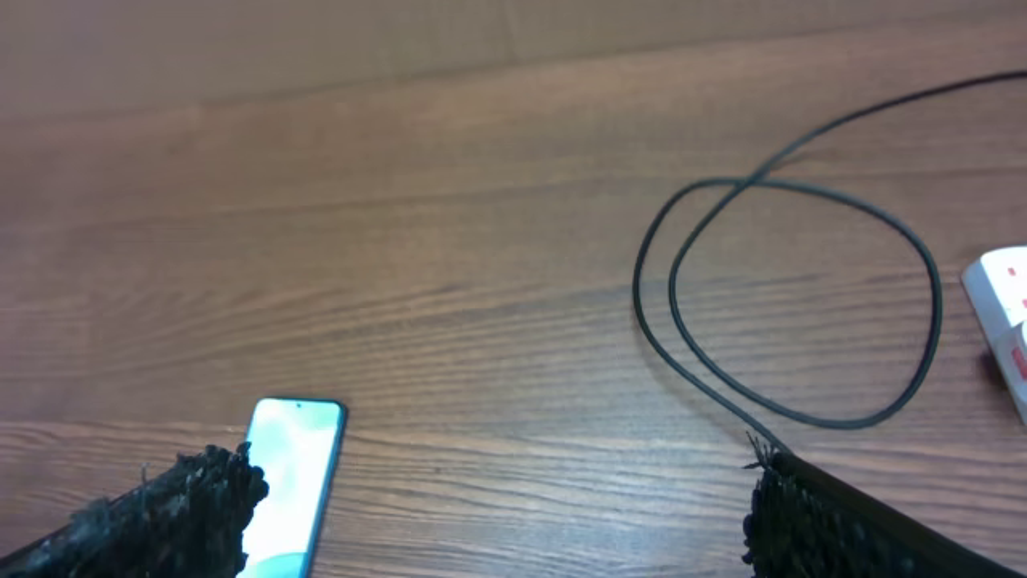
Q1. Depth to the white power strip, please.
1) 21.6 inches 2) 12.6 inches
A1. 2)

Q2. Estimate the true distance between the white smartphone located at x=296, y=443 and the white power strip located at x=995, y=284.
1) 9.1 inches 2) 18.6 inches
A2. 2)

